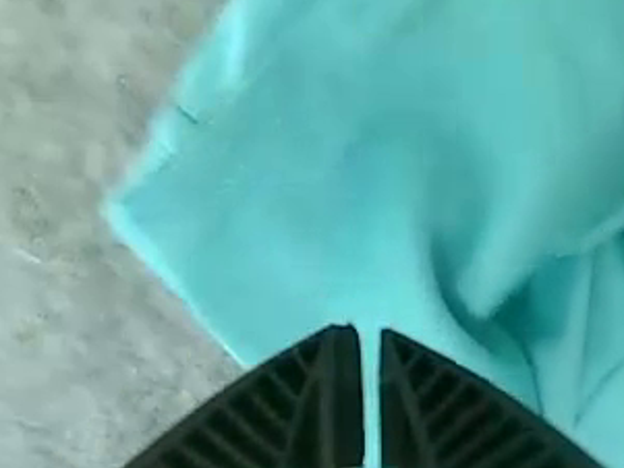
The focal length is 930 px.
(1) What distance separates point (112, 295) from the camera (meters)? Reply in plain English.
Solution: In this image, the depth of point (112, 295) is roughly 0.233 m.
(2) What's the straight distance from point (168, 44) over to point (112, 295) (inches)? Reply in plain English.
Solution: The vector from point (168, 44) to point (112, 295) has a length of 2.4 in.
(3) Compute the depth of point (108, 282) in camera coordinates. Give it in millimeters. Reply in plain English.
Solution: The camera sees point (108, 282) at a depth of 233 mm.
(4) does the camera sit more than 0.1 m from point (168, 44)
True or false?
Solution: True
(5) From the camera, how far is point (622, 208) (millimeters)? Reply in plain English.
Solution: Along the camera's viewing axis, point (622, 208) is 170 mm out.
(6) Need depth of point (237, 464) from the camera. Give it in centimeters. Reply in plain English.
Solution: Point (237, 464) lies at roughly 10.4 cm from the camera.
